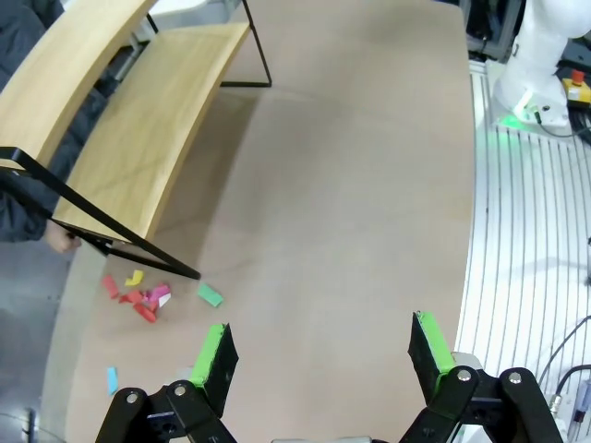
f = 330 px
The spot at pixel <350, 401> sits 41.0 centimeters from the camera.
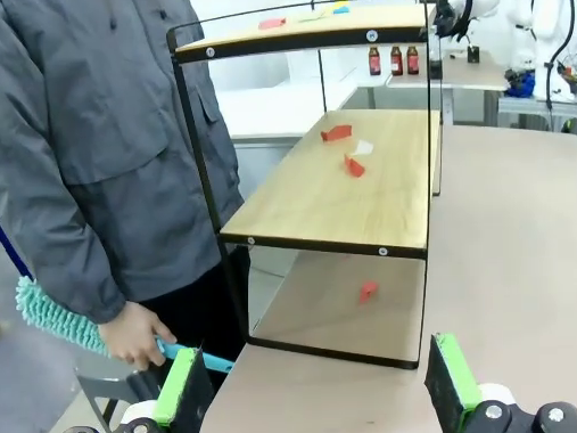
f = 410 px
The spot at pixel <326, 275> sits 57.9 centimeters from the camera.
